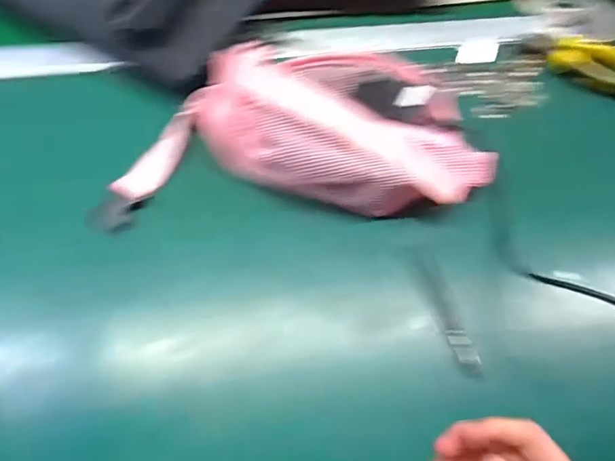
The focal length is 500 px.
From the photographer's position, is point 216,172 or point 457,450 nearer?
point 457,450

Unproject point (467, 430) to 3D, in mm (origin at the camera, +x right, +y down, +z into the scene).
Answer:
(97, 121, 300)

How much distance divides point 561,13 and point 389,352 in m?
0.438

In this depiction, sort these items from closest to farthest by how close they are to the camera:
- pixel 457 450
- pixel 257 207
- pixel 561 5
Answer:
pixel 457 450 < pixel 257 207 < pixel 561 5

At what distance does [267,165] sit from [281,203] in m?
0.041

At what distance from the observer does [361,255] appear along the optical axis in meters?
0.462

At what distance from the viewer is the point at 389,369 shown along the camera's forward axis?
0.443 meters

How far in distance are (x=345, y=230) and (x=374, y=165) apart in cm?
7.1

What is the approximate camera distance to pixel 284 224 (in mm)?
483

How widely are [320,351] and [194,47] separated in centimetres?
34.6

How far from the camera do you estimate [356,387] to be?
17.91 inches

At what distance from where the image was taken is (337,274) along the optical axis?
0.467 meters

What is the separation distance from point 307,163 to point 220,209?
105 millimetres

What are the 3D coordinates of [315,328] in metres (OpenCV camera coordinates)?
(0.008, 0.093, 0.472)

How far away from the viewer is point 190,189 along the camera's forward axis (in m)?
0.494

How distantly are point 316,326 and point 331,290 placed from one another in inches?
1.48

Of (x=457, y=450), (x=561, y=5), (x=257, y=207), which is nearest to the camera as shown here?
(x=457, y=450)

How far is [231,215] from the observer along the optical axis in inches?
19.38

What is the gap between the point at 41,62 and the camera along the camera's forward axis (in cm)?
56.7

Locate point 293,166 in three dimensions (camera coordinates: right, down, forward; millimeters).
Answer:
(-13, -59, 458)

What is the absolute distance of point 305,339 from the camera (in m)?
0.475

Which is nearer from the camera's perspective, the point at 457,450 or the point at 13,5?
the point at 457,450

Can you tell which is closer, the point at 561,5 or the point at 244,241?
the point at 244,241
